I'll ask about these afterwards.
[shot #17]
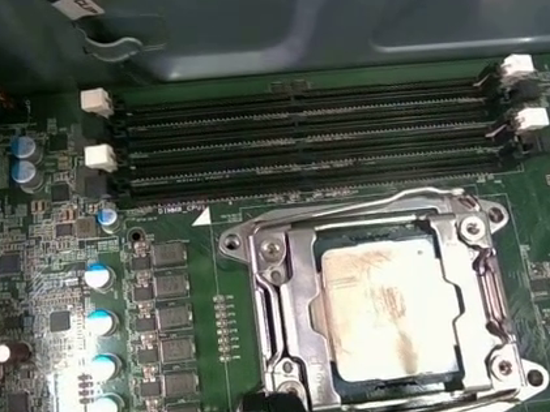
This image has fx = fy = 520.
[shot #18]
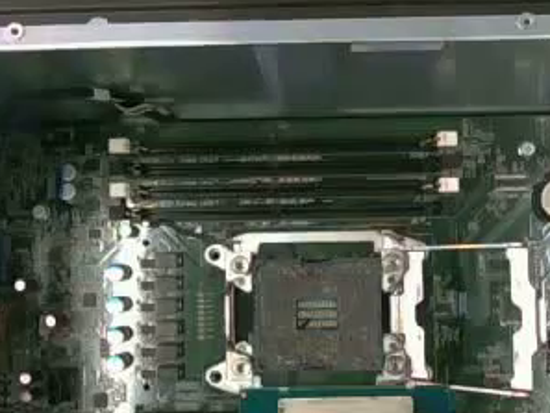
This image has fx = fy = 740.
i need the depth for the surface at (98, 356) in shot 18 34.3 centimeters
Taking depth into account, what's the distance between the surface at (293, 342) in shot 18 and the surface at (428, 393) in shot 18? 17.5 centimeters
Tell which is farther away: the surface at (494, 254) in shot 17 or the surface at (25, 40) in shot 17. the surface at (494, 254) in shot 17
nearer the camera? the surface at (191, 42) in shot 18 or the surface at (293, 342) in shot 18 the surface at (191, 42) in shot 18
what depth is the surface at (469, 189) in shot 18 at 33.9 centimeters
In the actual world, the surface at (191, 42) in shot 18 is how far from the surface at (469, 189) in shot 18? 18.3 centimeters
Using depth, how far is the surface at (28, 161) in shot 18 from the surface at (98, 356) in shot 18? 9.7 centimeters
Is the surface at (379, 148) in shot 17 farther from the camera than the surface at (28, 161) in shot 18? no
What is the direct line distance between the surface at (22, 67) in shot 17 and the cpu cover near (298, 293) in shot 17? 11.9 centimeters
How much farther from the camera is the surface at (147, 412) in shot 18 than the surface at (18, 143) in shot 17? 16.9 centimeters
